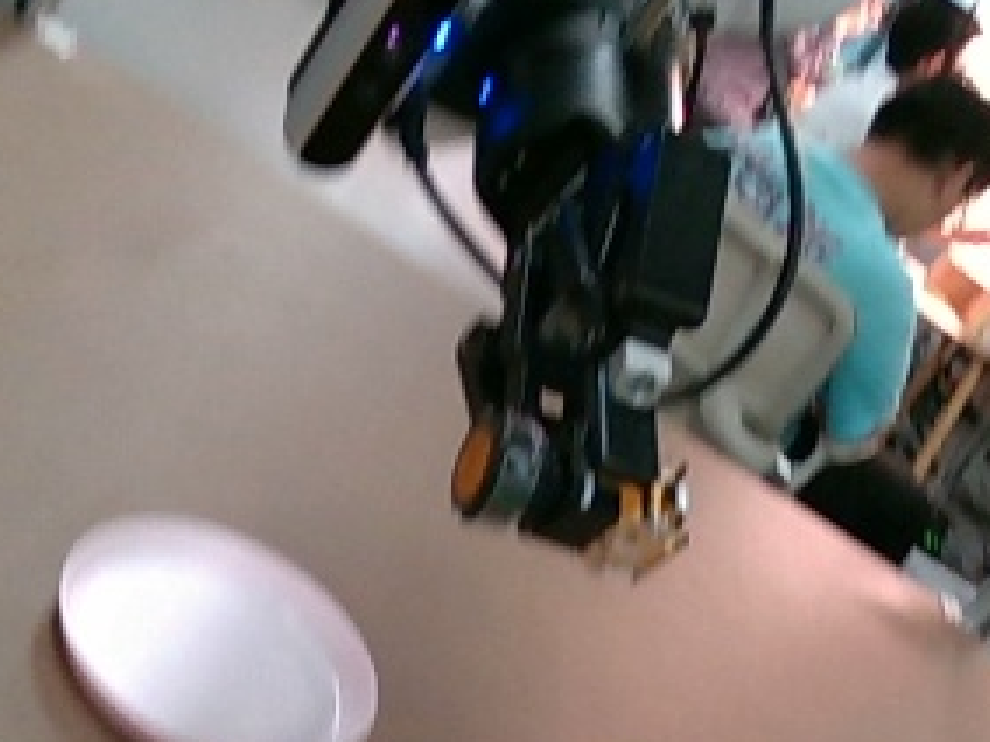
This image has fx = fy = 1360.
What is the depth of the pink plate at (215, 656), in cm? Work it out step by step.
Real size ≈ 19.1 cm
Edge pixels: (59, 575), (369, 730)
Apparent size = √((369 − 59)² + (730 − 575)²) = 347 px
Distance from the camera = focal length × real size / apparent size = 1360 × 19.1 / 347 = 74.9 cm
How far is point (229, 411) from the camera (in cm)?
100.8
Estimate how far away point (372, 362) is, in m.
1.22
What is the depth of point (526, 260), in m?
0.50
